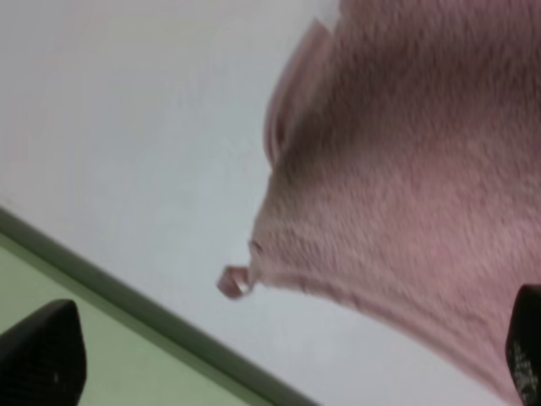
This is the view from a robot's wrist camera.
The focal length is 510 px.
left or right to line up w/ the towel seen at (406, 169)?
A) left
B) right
B)
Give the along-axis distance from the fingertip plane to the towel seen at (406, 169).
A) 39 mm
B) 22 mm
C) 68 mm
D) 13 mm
C)
